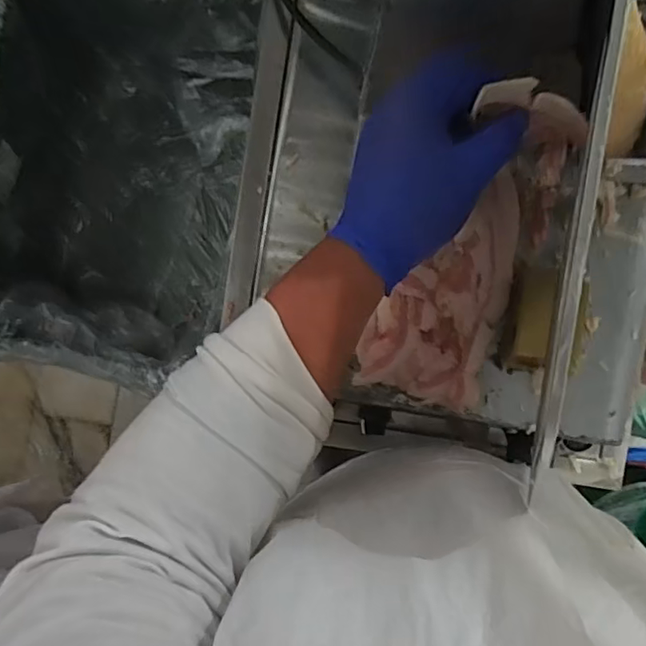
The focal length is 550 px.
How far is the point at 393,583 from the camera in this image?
249mm

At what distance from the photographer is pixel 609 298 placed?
44.0cm

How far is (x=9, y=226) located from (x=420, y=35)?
0.645 metres

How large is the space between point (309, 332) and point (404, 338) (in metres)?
0.139

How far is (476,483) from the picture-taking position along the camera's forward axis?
0.334m

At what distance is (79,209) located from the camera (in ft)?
3.141

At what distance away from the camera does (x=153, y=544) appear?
0.269 metres

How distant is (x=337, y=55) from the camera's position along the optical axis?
1.794 ft

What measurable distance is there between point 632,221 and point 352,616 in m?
0.376

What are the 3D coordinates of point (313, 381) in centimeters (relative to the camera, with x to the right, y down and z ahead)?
(-0.5, 3.6, 31.8)

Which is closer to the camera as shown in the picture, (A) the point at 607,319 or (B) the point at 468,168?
(B) the point at 468,168

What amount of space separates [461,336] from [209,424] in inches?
8.79

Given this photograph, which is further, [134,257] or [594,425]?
[134,257]

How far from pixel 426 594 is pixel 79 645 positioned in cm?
15.0

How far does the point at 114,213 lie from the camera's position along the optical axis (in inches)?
37.85

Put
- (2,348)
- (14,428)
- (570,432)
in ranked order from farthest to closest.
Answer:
(14,428) > (2,348) > (570,432)

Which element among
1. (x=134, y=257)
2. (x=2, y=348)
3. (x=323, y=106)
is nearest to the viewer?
(x=323, y=106)

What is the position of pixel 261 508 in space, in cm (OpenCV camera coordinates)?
(-3.5, 10.9, 30.9)

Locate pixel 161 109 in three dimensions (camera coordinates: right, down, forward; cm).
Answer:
(-26.0, -33.8, 98.0)

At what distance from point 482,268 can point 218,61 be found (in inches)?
27.23

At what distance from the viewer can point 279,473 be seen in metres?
0.312

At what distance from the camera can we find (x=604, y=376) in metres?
0.430

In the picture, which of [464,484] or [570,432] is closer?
[464,484]
